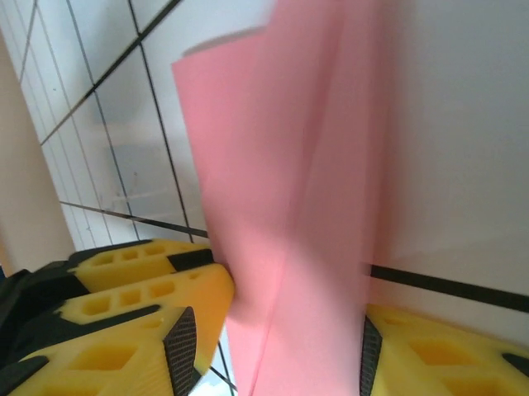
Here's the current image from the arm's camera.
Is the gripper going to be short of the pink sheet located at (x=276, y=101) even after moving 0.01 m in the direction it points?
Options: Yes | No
Yes
